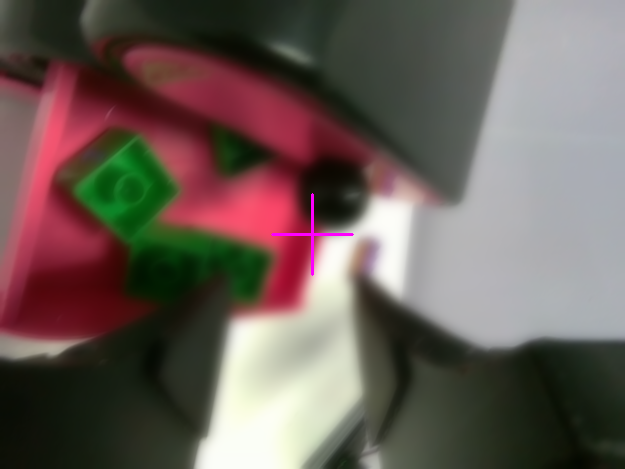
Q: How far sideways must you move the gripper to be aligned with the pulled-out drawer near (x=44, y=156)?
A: Left: 71mm
